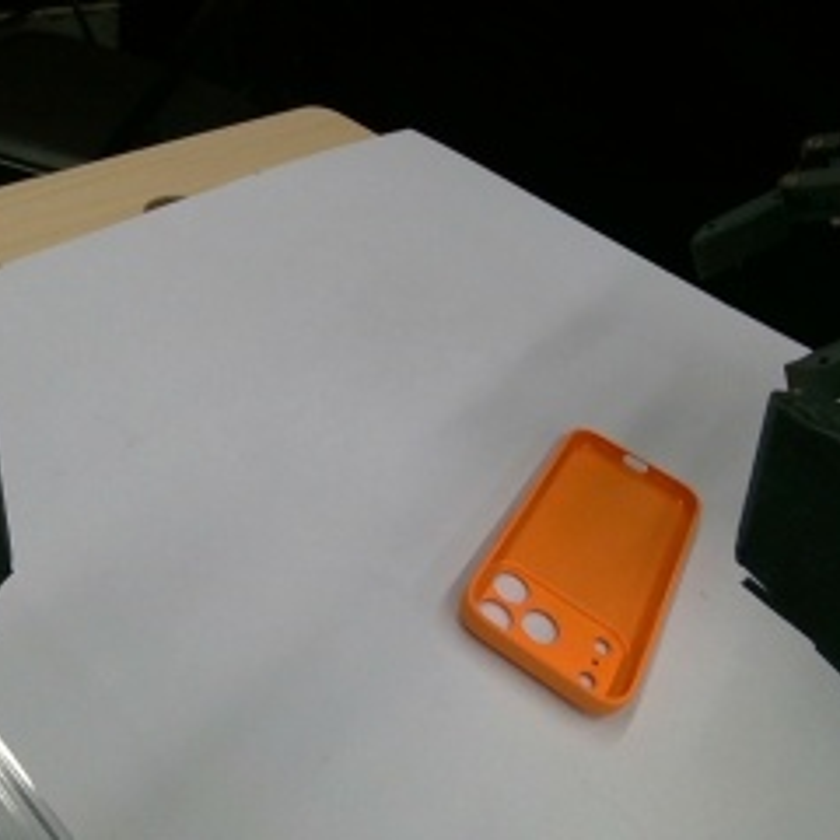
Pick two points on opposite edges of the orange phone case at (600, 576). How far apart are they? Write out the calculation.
Actual size: about 7.5 cm
Endpoints: (512, 521), (663, 615)
Size in the image = sqrt((663 - 512)^2 + (615 - 521)^2) = 178 px
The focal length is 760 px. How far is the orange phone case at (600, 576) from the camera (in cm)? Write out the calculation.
Depth = focal length * actual size / size in the image = 760 * 7.5 / 178 = 32.0 cm
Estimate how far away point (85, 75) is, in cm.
106.6
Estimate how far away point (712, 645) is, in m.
0.334
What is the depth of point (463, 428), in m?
0.400
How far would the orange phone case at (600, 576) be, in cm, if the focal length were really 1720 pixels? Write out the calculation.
Depth = focal length * actual size / size in the image = 1720 * 7.5 / 178 = 72.5 cm
